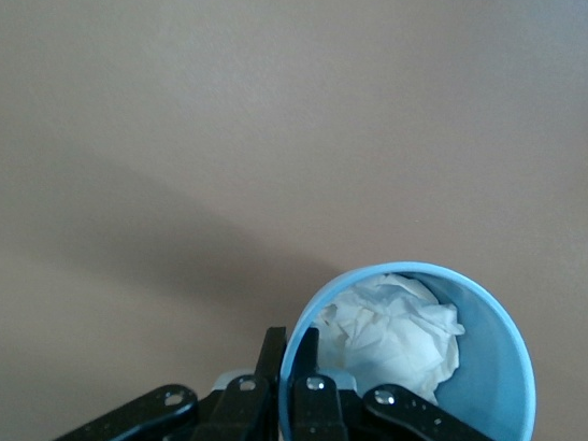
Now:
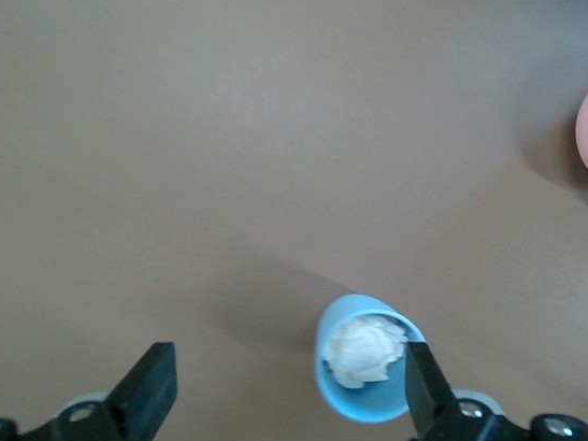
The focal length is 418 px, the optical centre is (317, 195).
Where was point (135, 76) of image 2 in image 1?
[133, 95]
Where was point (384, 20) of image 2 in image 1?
[449, 2]
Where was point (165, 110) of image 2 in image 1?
[178, 137]
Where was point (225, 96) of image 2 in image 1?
[255, 113]
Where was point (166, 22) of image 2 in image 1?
[167, 16]
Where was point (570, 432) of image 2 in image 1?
on the gripper
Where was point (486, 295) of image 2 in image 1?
[569, 322]
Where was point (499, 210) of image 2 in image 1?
[582, 226]
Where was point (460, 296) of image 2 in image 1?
[542, 327]
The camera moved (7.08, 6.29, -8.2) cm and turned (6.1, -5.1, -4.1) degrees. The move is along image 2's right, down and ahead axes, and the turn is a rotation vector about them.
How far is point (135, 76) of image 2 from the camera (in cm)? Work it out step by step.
In image 1: (133, 95)
Lens distortion: small
Corrected for the turn = (133, 95) rotated by (-6.1, 5.1, 4.1) degrees = (185, 133)
Disparity in y = 133 - 76 = 57 px
Pixels from centre = 133 - 195 = -62 px
Depth = (focal length * move down - pixels from centre * move ahead) / disparity = (418 * 6.29 - (-62) * (-8.2)) / 57 = (2629.22 - 508.4) / 57 = 2120.82 / 57 = 37.2 cm
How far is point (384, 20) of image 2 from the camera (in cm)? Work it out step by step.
In image 1: (449, 2)
Lens distortion: small
Corrected for the turn = (449, 2) rotated by (-6.1, 5.1, 4.1) degrees = (497, 59)
Disparity in x = 497 - 384 = 113 px
Pixels from centre = 497 - 317 = 180 px
Depth = (focal length * move right - pixels from centre * move ahead) / disparity = (418 * 7.08 - 180 * (-8.2)) / 113 = (2959.44 - (-1476)) / 113 = 4435.44 / 113 = 39.3 cm
